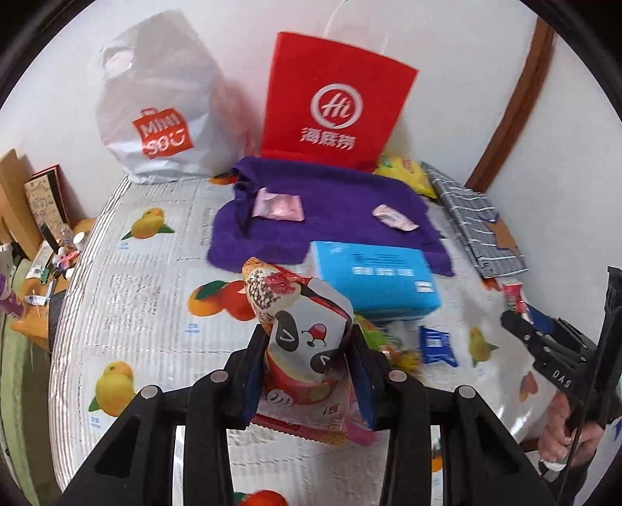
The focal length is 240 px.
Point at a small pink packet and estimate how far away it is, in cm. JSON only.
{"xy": [273, 206], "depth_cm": 33.4}
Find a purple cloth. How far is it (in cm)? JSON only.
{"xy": [340, 199], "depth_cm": 41.5}
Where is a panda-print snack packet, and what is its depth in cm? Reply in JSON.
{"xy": [305, 317], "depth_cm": 9.3}
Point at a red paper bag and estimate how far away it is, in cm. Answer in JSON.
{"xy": [335, 97], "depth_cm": 31.3}
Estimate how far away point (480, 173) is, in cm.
58.1
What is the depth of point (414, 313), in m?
0.268
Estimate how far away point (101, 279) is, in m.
0.231
